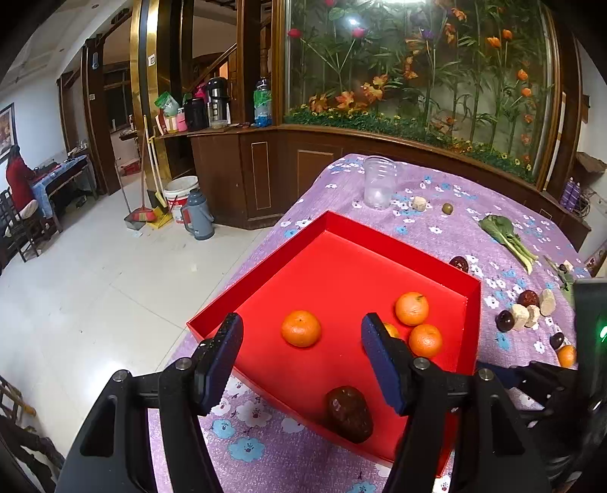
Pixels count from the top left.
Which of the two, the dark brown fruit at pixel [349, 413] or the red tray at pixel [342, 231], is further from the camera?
the red tray

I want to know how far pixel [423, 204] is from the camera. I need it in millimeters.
approx. 417 millimeters

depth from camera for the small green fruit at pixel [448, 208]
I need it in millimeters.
approx. 419 millimeters

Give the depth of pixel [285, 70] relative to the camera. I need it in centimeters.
approx. 108.4 centimeters

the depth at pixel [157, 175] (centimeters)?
approx. 162.2 centimeters

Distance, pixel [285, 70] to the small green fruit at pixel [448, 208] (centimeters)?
approx. 129.0 centimeters

